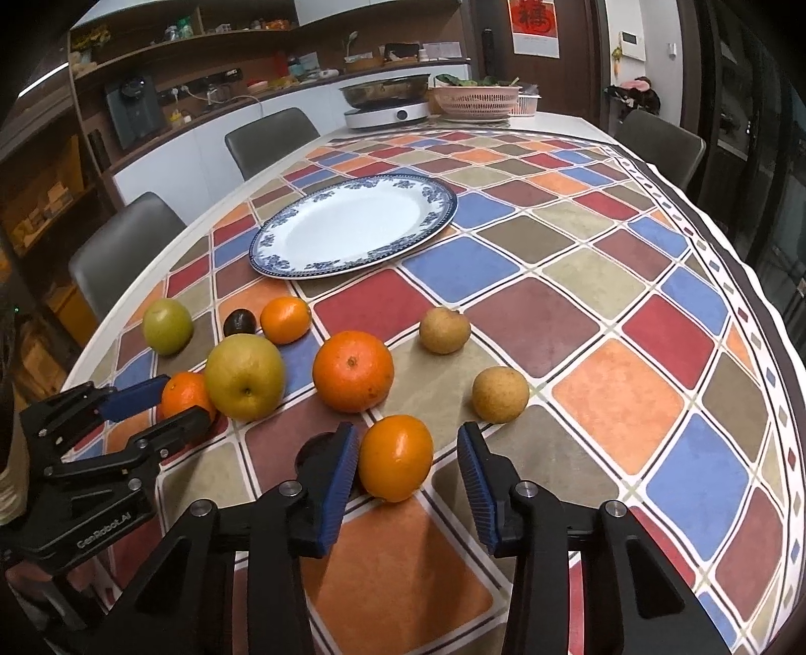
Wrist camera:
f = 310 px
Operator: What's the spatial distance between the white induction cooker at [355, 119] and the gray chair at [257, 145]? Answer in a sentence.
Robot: The actual distance between the white induction cooker at [355, 119] and the gray chair at [257, 145] is close to 13 in.
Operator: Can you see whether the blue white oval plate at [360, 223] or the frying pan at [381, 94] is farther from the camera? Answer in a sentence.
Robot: Between the blue white oval plate at [360, 223] and the frying pan at [381, 94], the object deeper in the scene is the frying pan.
